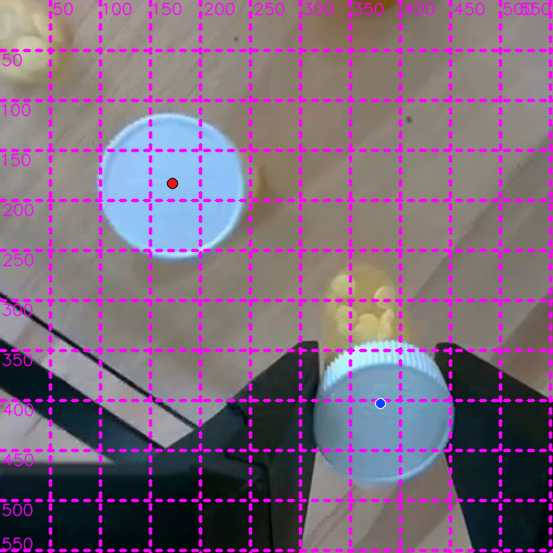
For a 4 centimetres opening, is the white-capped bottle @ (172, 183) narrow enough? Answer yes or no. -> Yes.
